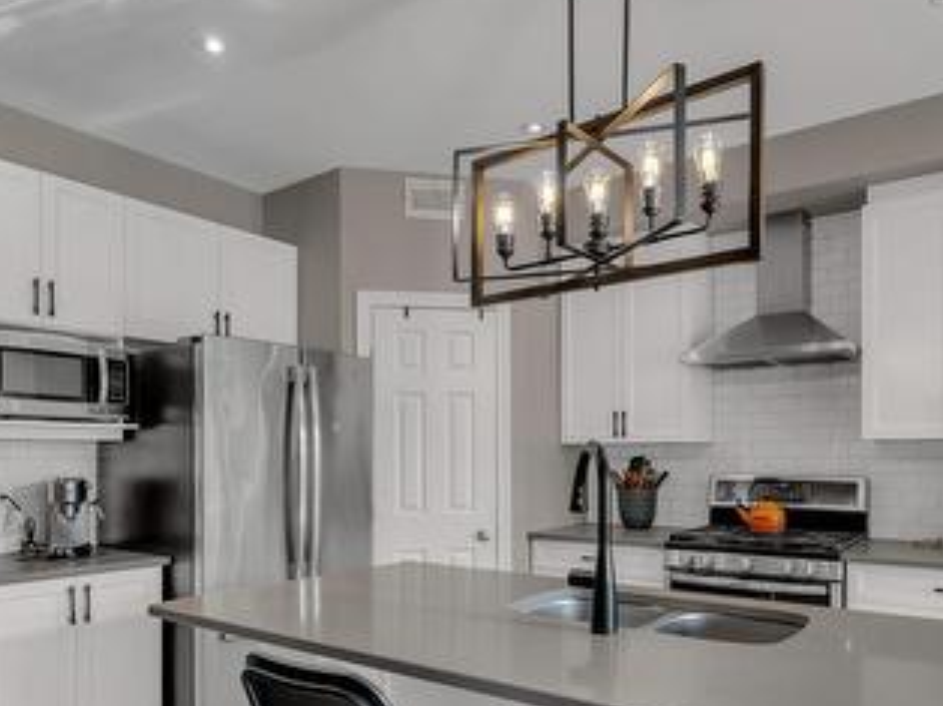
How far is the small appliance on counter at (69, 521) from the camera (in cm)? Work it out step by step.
Edge pixels: (72, 476), (72, 556)
Real size ≈ 32.4 cm
Size in pixels = 556 − 476 = 80 px
Focal length ≈ 790 px
Depth = focal length × real size ÷ size in pixels = 790 × 32.4 ÷ 80 = 319.9 cm
